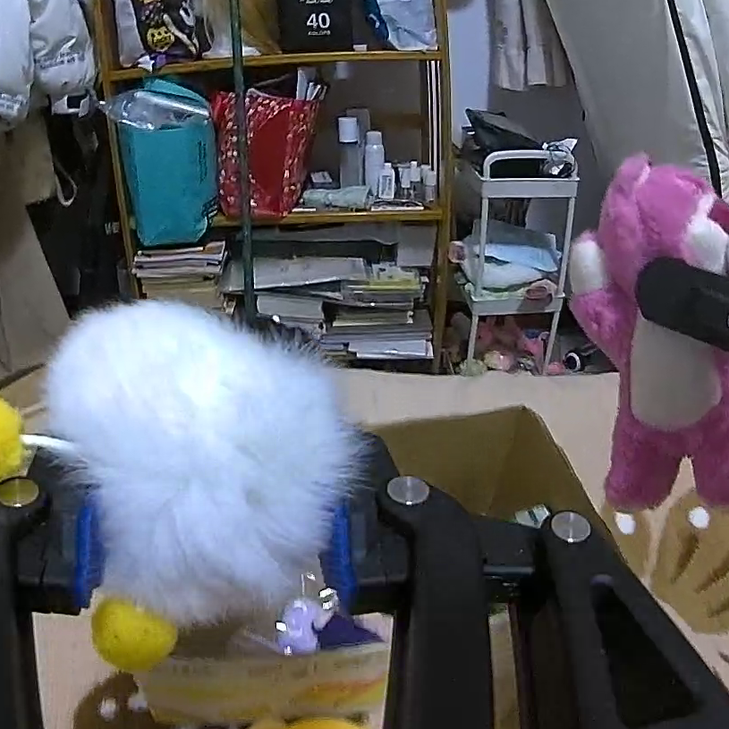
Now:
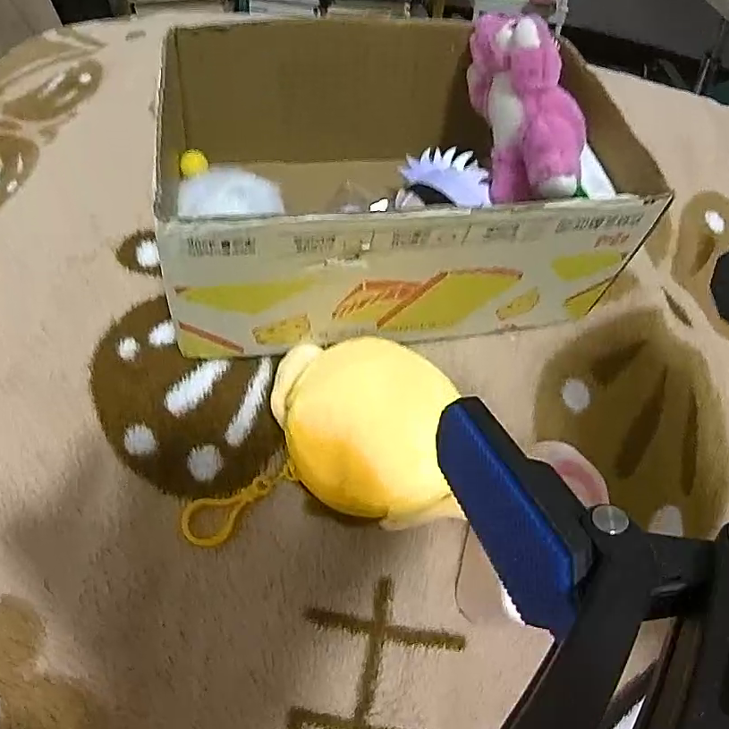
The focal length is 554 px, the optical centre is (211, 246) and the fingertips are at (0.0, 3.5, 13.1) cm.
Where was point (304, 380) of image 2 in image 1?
out of view
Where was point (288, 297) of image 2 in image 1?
[244, 696]
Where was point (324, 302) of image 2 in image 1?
[278, 698]
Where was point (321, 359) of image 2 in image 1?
out of view
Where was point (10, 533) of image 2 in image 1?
out of view
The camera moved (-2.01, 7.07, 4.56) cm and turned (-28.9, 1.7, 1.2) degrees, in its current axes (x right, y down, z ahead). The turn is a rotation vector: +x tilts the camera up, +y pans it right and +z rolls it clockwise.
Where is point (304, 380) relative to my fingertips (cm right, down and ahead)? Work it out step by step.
Match in image 1: out of view, so can't triangulate
Depth ≈ 24.2 cm
Right of the camera ≈ 4.2 cm
Down from the camera ≈ 6.1 cm
From the fingertips = (right, down, depth) − fingertips = (4.2, 6.1, 24.2) − (0.0, 3.5, 13.1) = (4.2, 2.6, 11.1) cm
Between the fingers? no
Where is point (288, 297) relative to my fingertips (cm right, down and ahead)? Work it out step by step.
Match in image 1: (244, 696)
Lens distortion: too large to triangulate
Depth ≈ 23.6 cm
Right of the camera = (x − centre x) × depth / focal length = (288 − 211) × 23.6 / 554 = 3.3 cm
Down from the camera = (y − centre y) × depth / focal length = (297 − 246) × 23.6 / 554 = 2.2 cm
From the fingertips = (right, down, depth) − fingertips = (3.3, 2.2, 23.6) − (0.0, 3.5, 13.1) = (3.3, -1.3, 10.5) cm
Between the fingers? no
